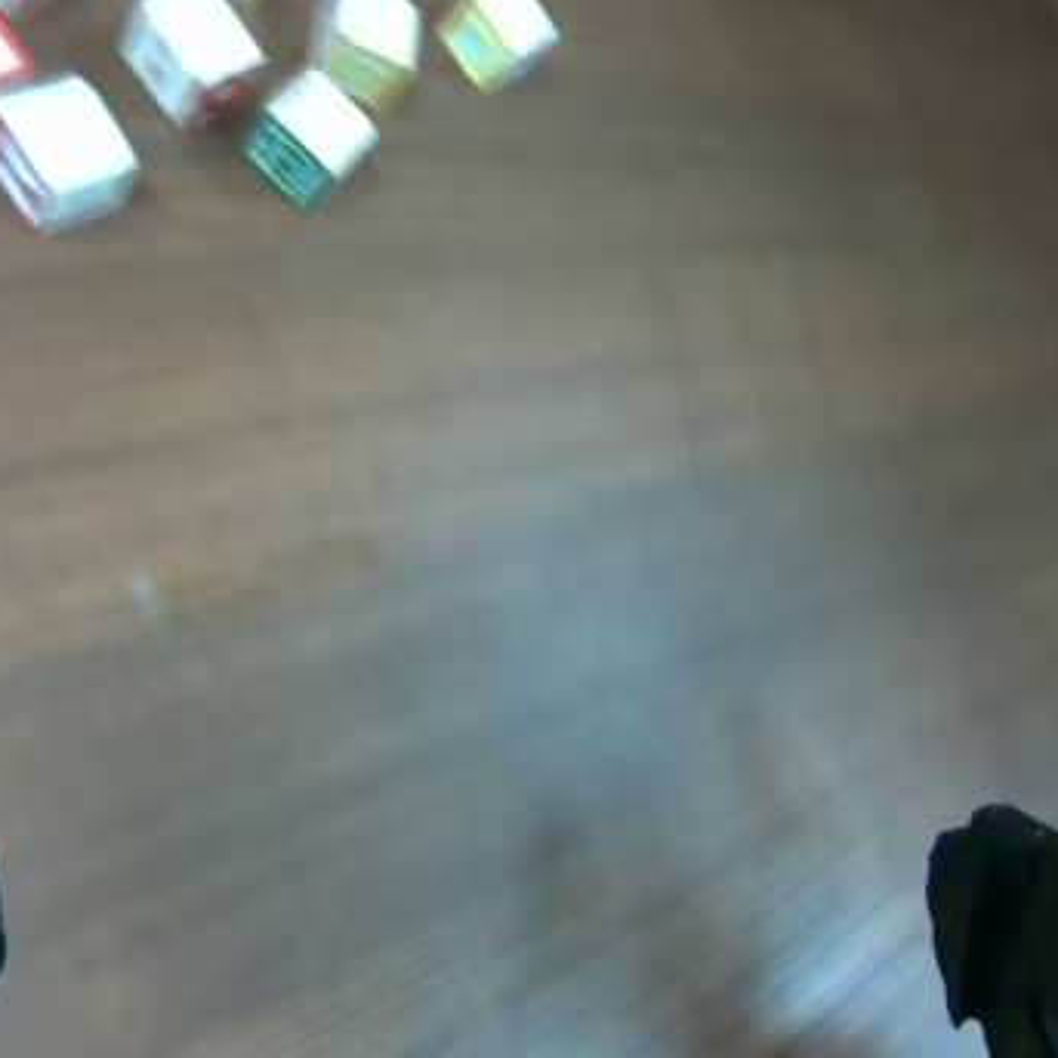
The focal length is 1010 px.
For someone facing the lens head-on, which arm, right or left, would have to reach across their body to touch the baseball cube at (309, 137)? Left.
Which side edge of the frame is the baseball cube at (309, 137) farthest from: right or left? Right.
